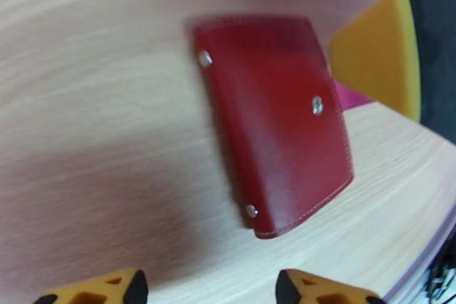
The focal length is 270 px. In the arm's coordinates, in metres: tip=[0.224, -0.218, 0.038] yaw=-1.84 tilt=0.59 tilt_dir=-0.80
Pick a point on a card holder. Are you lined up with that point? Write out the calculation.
Card holder: at (274, 125)
Spot straight below the gripper: (189, 252)
Error right in the image ≈ 0.036 m
Error up in the image ≈ 0.061 m
Image right, in the arm's axes = (cos(yaw), sin(yaw)) = (cos(-1.84), sin(-1.84)) = (-0.266, -0.964)
Image up, in the arm's axes = (-sin(yaw), cos(yaw)) = (0.964, -0.266)
Move = error right * image right + error up * image up = 0.036 * (-0.266, -0.964) + 0.061 * (0.964, -0.266) = (0.049, -0.051) m
New position = tip + move = (0.224, -0.218) + (0.049, -0.051) = (0.273, -0.269) m
Distance to move = sqrt(0.049^2 + (-0.051)^2) = 0.071 m
Lined up (within 0.02 m)? 0.071 >= 0.02, so no
